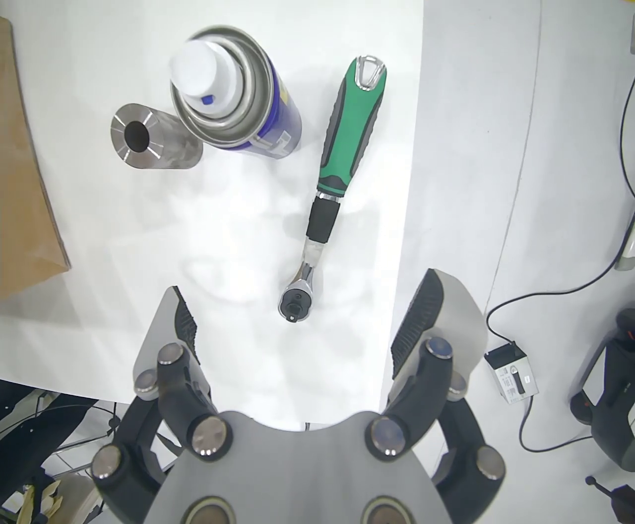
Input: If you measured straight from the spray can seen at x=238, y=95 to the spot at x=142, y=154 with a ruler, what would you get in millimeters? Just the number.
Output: 102
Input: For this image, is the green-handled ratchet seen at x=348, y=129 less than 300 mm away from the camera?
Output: Yep.
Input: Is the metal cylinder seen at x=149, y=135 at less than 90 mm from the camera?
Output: Nope.
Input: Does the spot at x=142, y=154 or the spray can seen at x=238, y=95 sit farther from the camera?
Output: spot at x=142, y=154
